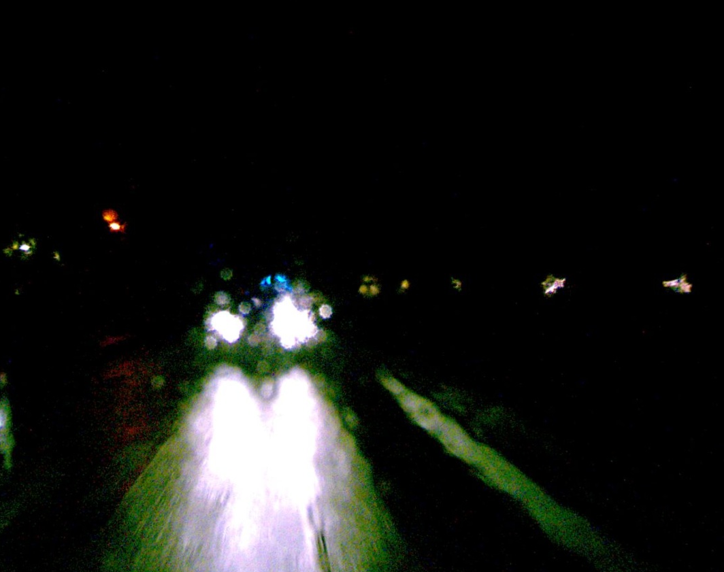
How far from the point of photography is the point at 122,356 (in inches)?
644

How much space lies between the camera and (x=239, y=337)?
1380cm

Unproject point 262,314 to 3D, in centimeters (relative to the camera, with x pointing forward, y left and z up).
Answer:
(1388, 225, -65)

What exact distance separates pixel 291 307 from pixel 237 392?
480cm

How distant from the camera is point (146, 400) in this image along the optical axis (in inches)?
380

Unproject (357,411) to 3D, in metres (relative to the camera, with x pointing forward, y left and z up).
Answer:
(8.57, 0.07, -1.73)

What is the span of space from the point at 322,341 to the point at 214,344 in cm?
358

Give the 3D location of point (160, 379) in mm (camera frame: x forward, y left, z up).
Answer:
(11820, 3981, -1872)

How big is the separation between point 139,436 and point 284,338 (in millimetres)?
7756

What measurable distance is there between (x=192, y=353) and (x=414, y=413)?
10617 millimetres

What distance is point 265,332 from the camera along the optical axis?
14.6m

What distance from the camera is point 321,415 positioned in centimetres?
829

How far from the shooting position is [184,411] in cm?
855

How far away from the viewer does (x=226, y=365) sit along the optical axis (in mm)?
14171

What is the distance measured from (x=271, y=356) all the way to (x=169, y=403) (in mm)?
4641

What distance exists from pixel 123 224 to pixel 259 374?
18066 millimetres

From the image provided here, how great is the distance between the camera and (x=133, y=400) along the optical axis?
9.61 m

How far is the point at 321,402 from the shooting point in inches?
366
